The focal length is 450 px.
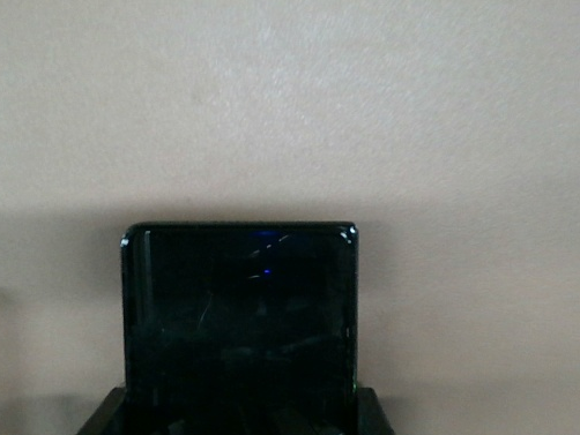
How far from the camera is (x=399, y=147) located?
14.4 centimetres

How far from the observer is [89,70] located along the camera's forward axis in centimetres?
13.5

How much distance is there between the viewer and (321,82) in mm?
140

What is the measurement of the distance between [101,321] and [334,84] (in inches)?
4.22

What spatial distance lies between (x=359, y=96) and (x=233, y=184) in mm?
48

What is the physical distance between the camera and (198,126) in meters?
0.139

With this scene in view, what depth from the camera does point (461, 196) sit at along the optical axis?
147mm

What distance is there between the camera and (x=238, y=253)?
12.9cm

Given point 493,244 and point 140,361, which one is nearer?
point 140,361

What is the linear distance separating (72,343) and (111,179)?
5.7cm

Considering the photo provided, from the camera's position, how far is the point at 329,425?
132 millimetres

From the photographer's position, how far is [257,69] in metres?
0.138

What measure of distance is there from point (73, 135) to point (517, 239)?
146 mm

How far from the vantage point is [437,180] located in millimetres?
146

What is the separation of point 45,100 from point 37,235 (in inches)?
1.67

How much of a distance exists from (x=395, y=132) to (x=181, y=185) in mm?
69

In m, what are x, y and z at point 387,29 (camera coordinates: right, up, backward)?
(0.030, 0.057, -0.140)

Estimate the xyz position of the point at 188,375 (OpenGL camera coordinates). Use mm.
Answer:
(-30, -47, -130)

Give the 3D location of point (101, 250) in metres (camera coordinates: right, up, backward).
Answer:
(-0.061, -0.011, -0.141)
